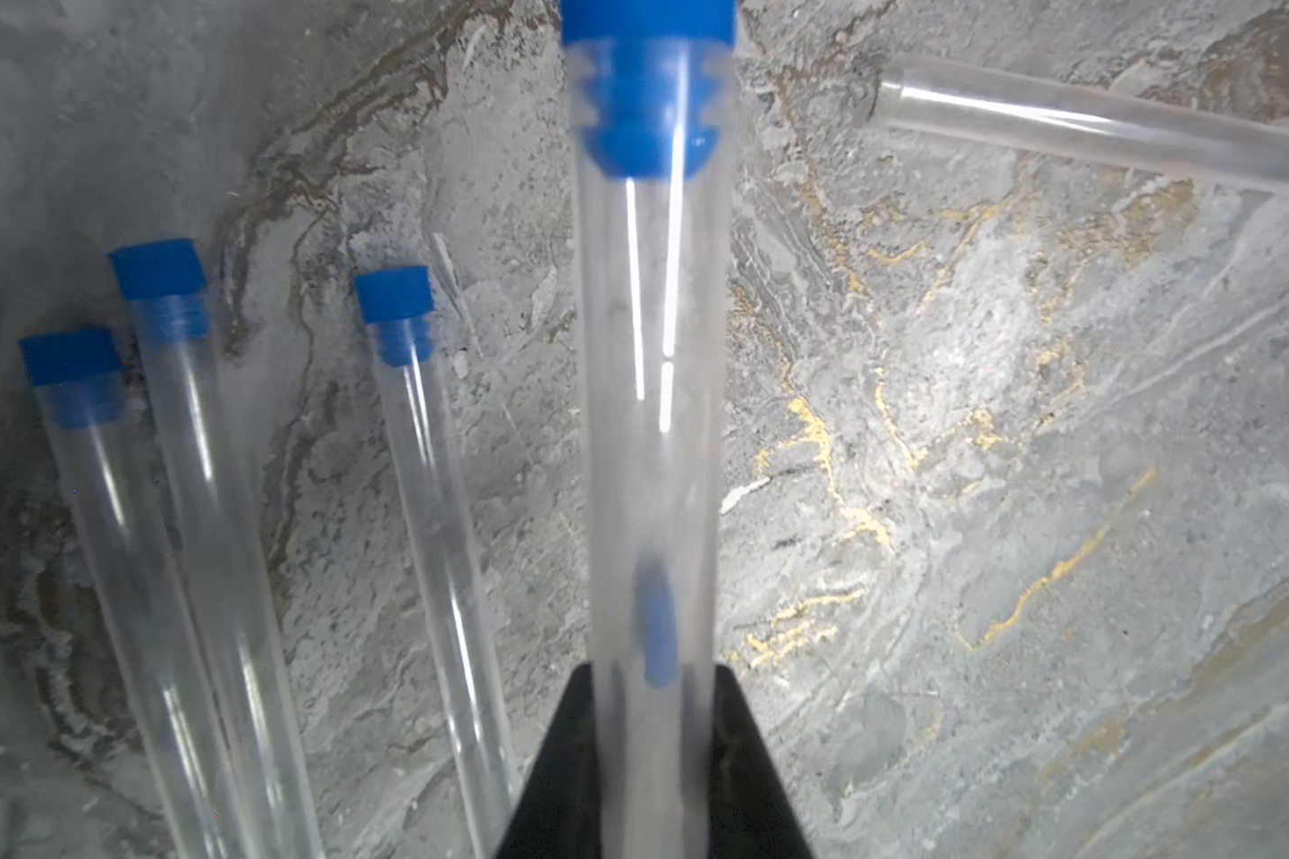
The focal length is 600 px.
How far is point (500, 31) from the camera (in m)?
0.143
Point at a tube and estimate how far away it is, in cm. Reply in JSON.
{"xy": [939, 97], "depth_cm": 15.0}
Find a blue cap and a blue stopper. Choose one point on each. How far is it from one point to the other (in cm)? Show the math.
Blue cap: pixel (159, 269), depth ≈ 13.2 cm
Blue stopper: pixel (70, 362), depth ≈ 13.4 cm
Offset in the image plane ≈ 2.9 cm
Depth offset = 13.4 - 13.2 = 0.2 cm
Straight-line distance = sqrt(offset in the image plane^2 + depth offset^2) = sqrt(2.9^2 + 0.2^2) = 2.9 cm
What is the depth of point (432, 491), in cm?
15.2
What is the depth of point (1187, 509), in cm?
16.5
